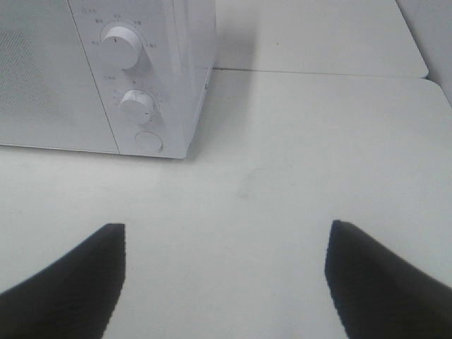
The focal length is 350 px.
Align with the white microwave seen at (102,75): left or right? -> left
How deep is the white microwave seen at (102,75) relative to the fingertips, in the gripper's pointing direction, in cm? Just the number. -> 29.4
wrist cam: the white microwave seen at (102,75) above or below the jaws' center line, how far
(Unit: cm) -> up 1.6
